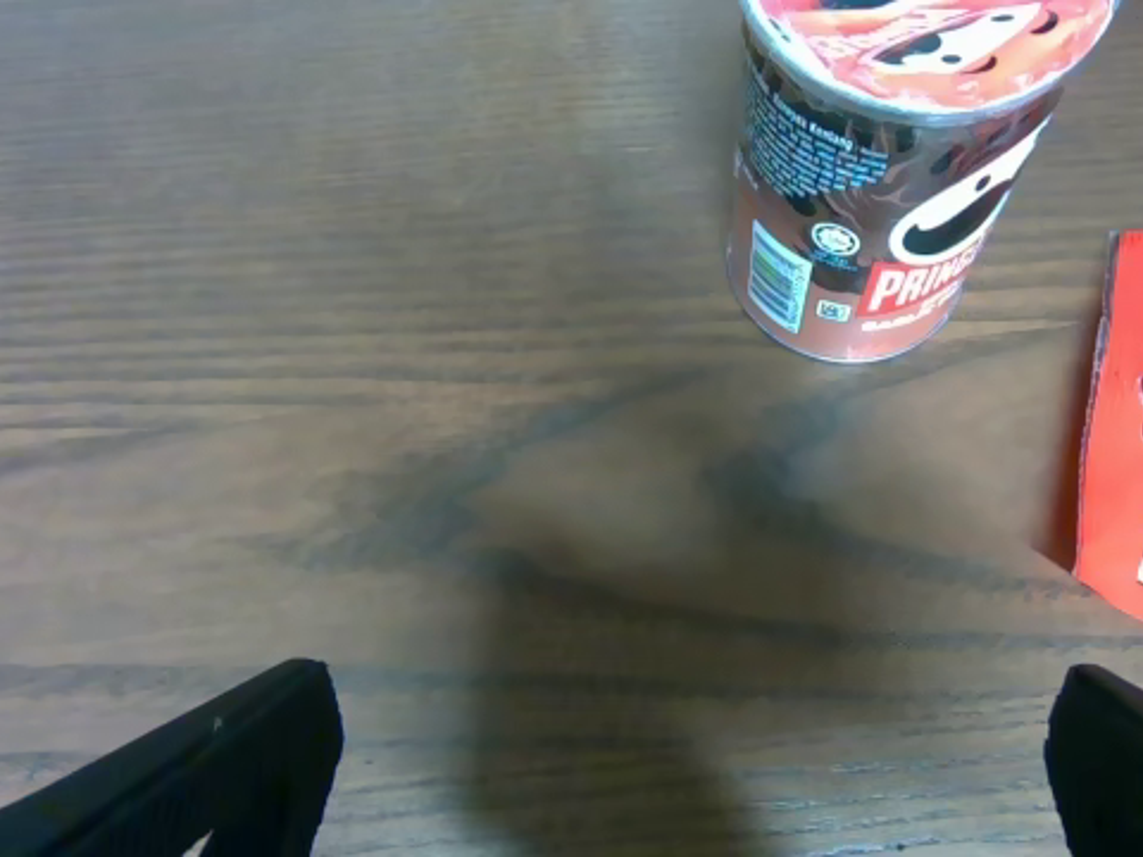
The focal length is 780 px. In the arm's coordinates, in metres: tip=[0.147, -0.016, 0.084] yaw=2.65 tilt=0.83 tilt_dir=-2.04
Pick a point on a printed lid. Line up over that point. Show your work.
Printed lid: at (927, 58)
Where the gripper would land: (689, 715)
Gap right in the picture ≈ 0.040 m
Gap up in the picture ≈ 0.102 m
Picture right, in the arm's axes = (cos(yaw), sin(yaw)) = (cos(2.65), sin(2.65)) = (-0.882, 0.472)
Picture up, in the arm's axes = (-sin(yaw), cos(yaw)) = (-0.472, -0.882)
Move = gap right × picture right + gap up × picture up = 0.040 × (-0.882, 0.472) + 0.102 × (-0.472, -0.882) = (-0.083, -0.071) m
Goal = tip + move = (0.147, -0.016) + (-0.083, -0.071) = (0.064, -0.087) m
Distance to move = √((-0.083)² + (-0.071)²) = 0.109 m
Lined up to begin with (within 0.02 m)? 0.109 ≥ 0.02, so no
